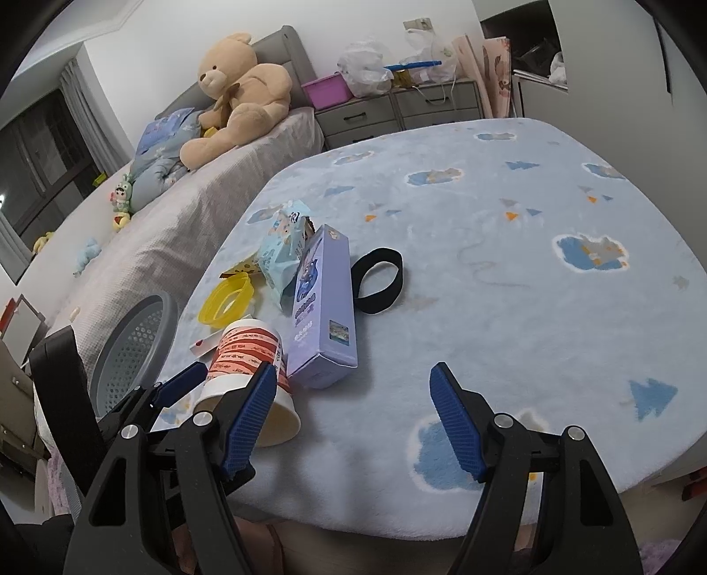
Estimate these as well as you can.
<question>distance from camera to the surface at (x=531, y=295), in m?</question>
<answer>Approximately 0.183 m.</answer>
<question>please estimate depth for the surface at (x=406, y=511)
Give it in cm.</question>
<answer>Approximately 11.9 cm.</answer>
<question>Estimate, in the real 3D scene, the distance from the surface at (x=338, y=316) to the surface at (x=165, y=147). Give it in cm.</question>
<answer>Approximately 179.1 cm.</answer>
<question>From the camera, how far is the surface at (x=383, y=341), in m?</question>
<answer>Approximately 0.206 m.</answer>
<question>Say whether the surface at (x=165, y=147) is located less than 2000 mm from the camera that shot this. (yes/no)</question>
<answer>Yes.</answer>
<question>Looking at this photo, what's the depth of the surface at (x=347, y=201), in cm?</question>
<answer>Approximately 37.9 cm.</answer>
